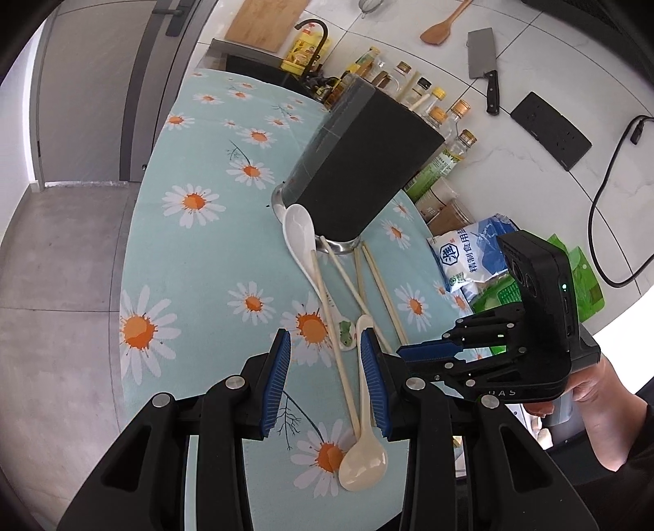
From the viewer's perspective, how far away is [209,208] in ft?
0.70

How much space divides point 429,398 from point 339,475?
125 millimetres

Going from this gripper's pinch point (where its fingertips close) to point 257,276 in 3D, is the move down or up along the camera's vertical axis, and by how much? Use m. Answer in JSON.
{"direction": "up", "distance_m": 0.032}

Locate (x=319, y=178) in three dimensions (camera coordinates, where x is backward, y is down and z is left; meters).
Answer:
(-0.219, -0.086, 0.008)

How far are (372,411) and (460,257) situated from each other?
31.1cm

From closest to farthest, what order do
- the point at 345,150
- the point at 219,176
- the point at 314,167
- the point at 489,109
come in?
the point at 345,150
the point at 314,167
the point at 219,176
the point at 489,109

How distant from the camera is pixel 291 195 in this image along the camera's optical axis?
0.25 metres

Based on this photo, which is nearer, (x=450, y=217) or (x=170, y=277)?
(x=170, y=277)

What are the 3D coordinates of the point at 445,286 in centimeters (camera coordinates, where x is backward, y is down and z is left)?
(-37.8, 2.1, -19.0)

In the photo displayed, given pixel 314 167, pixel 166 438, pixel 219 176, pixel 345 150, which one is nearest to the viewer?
pixel 166 438

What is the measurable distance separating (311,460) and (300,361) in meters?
0.08

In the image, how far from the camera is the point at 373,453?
0.490ft

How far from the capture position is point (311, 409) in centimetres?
16.2

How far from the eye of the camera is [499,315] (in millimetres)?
194

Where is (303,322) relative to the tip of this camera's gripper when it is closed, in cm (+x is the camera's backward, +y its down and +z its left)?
(-7.3, 0.5, 2.0)

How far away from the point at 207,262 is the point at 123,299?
0.248ft

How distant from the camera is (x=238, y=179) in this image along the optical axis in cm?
25.9

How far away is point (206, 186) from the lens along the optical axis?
0.744 ft

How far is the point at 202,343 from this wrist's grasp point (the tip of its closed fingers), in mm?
86

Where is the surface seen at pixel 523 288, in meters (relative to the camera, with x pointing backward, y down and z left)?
(-0.149, 0.011, -0.147)

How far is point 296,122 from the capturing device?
0.45m

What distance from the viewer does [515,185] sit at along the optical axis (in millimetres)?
365

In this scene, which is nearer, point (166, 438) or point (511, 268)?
point (166, 438)

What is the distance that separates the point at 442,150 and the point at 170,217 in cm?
49.3

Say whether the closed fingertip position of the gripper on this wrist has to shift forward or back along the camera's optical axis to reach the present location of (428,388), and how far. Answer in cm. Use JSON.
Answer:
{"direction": "back", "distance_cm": 5.8}

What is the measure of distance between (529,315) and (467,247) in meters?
0.26

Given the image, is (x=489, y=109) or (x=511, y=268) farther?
(x=489, y=109)
